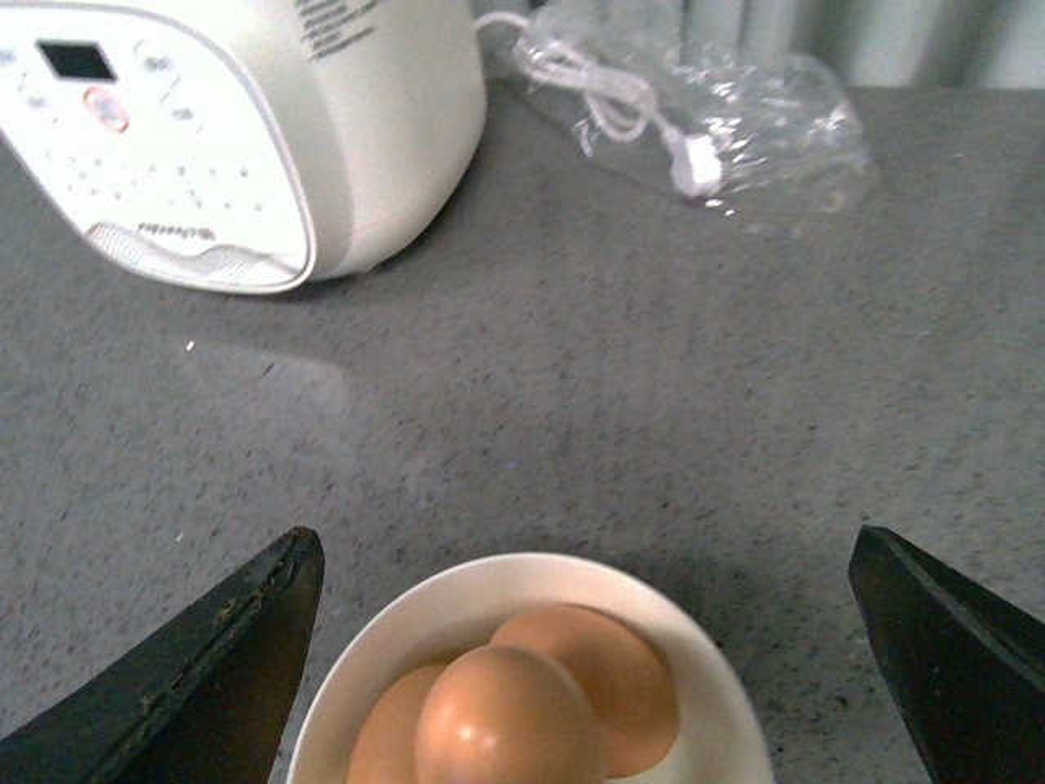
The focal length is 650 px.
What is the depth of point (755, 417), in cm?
27.4
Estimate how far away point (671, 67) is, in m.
0.390
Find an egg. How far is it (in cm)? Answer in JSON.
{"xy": [622, 673], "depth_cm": 17.5}
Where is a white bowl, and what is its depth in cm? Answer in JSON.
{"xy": [448, 613], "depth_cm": 19.0}
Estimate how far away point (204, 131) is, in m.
0.256
